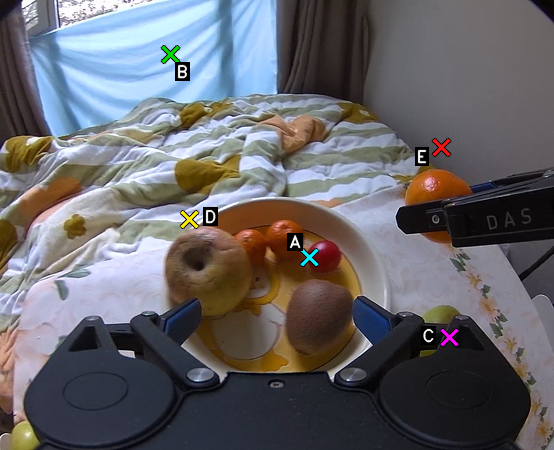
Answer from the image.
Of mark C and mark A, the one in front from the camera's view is mark C.
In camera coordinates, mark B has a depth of 0.95 m.
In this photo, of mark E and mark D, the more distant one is mark E.
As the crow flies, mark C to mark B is 1.43 m.
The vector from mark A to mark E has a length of 0.88 m.
